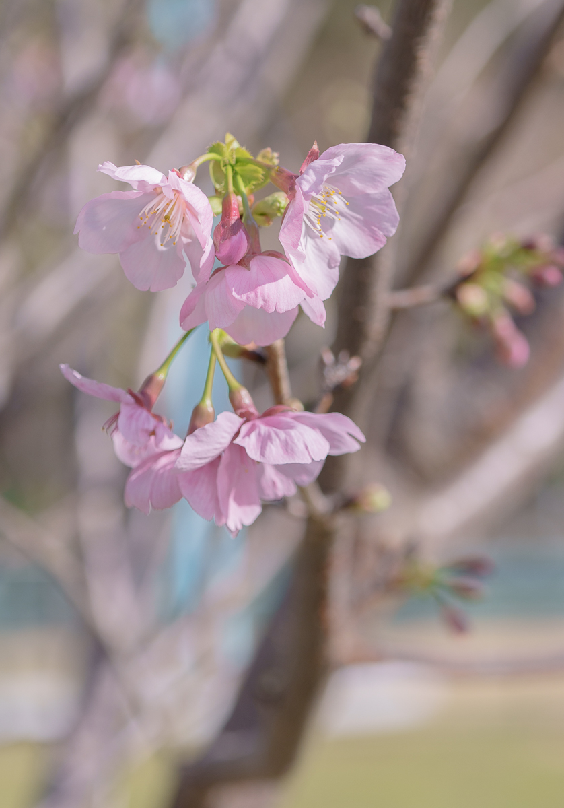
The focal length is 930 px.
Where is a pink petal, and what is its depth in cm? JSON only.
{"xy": [282, 440], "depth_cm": 21.3}
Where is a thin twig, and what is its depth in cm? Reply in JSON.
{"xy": [278, 372], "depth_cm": 22.6}
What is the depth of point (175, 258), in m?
0.217
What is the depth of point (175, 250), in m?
0.216
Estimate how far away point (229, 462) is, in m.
0.219
